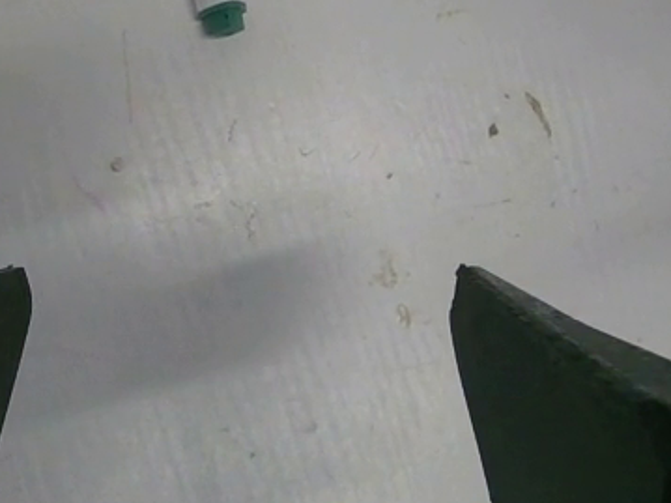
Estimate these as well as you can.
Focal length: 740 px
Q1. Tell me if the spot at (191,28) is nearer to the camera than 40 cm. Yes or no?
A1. yes

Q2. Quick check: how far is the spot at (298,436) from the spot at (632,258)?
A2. approximately 11.8 cm

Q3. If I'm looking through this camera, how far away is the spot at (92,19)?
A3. approximately 17.8 cm

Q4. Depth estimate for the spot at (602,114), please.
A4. approximately 23.4 cm

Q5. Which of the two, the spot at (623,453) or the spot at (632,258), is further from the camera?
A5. the spot at (632,258)

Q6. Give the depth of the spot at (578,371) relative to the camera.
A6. approximately 9.8 cm

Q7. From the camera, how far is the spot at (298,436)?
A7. approximately 20.7 cm

